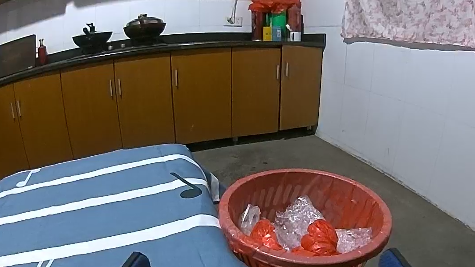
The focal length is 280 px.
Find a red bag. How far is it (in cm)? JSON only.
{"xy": [321, 239], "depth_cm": 41.2}
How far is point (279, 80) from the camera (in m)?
1.965
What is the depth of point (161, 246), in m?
0.339
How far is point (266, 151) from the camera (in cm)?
196.4
